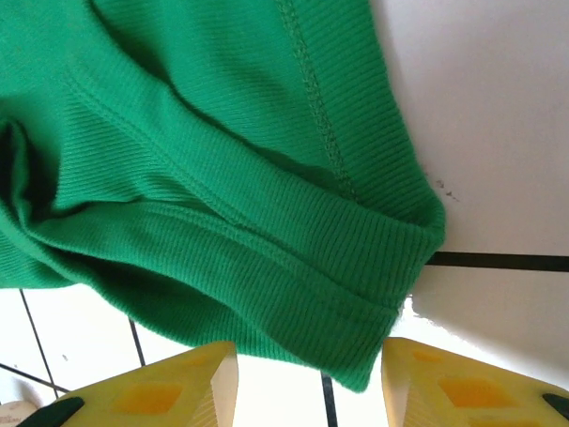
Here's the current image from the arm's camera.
What offset, measured in the gripper's frame, separates the fingertips from the green cloth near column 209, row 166? -> left: 1.2 in, up: 1.4 in, forward: 1.7 in
